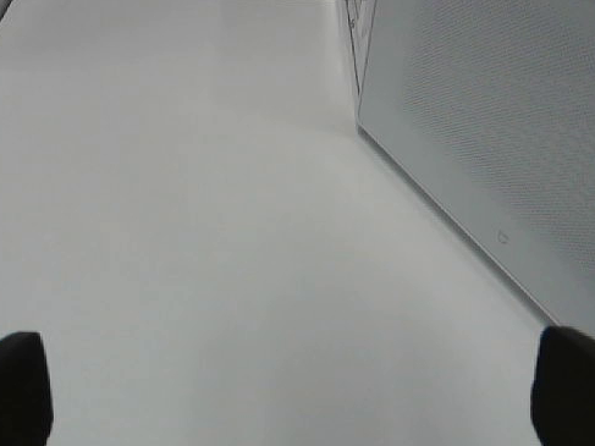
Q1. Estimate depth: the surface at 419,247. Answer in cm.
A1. Estimated at 44.8 cm.

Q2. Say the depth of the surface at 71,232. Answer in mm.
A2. Approximately 447 mm.

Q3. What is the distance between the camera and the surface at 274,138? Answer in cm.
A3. 52.5 cm.

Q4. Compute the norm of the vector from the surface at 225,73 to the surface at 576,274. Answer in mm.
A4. 368 mm or so.

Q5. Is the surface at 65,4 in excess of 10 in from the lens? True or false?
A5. true

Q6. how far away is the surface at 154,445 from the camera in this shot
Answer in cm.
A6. It's roughly 34.3 cm from the lens.

